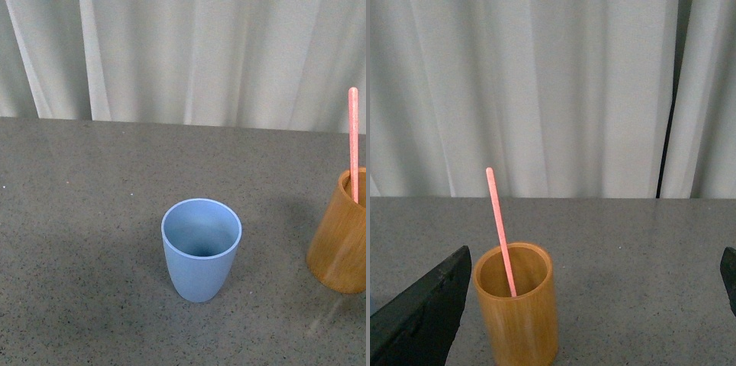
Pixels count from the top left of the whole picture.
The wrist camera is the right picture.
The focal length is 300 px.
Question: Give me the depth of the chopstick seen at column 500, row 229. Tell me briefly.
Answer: The depth is 12.4 inches.

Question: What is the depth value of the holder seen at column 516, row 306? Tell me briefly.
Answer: I'd estimate 10.7 inches.

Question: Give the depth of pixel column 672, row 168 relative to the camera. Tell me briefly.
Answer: It's 24.0 inches away.

